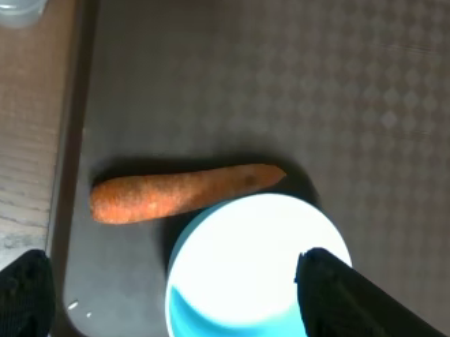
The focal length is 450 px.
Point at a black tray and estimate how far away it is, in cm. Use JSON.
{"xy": [307, 55], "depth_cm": 32.2}
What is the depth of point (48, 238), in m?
0.278
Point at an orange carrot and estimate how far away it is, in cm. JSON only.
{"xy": [134, 198], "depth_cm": 26.4}
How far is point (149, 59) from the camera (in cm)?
29.4
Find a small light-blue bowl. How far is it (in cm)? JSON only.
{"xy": [233, 319], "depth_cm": 30.6}
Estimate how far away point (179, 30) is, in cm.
30.0
